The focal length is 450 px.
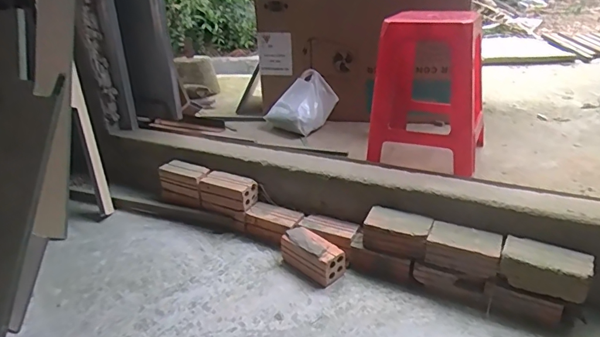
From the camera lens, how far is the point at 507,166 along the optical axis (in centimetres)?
140.6

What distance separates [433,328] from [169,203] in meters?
0.935

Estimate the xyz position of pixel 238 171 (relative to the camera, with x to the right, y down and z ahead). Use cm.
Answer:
(-19.4, 0.7, 145.5)

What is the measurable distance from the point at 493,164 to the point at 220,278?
0.912 meters

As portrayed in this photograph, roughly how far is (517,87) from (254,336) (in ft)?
6.004

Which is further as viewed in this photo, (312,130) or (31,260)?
(312,130)

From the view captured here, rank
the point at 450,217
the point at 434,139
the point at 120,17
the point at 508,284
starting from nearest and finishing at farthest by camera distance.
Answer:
the point at 508,284
the point at 450,217
the point at 434,139
the point at 120,17

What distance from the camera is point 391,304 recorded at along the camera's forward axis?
3.664ft

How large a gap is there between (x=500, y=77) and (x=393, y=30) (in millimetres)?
1291

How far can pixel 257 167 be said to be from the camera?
4.703 feet

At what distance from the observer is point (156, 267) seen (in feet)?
4.314

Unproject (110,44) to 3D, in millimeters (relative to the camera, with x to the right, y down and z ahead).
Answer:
(-696, -460, 1684)

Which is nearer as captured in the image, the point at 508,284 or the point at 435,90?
the point at 508,284

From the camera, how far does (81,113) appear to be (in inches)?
61.88

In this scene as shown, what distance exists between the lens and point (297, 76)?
6.064 feet

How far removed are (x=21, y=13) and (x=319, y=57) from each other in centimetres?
99.5

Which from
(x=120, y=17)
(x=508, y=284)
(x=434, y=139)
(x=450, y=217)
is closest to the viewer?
(x=508, y=284)

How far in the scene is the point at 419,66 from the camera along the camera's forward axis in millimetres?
1702

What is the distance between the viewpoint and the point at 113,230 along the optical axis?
1.485 metres

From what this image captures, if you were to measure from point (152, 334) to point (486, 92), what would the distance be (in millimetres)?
1752

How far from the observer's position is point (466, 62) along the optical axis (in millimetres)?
1262

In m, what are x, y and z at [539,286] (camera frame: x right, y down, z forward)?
(0.543, 0.268, 1.001)
